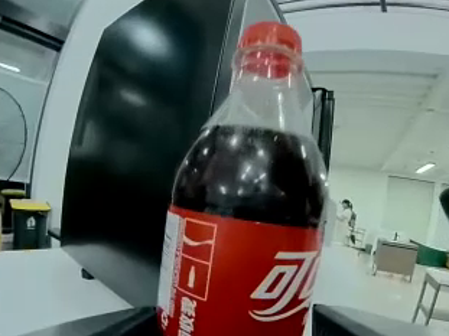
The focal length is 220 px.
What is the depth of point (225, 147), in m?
0.08
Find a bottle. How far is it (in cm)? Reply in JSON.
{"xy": [243, 224], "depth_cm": 7.3}
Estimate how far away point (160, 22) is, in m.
0.24
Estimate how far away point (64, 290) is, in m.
0.26
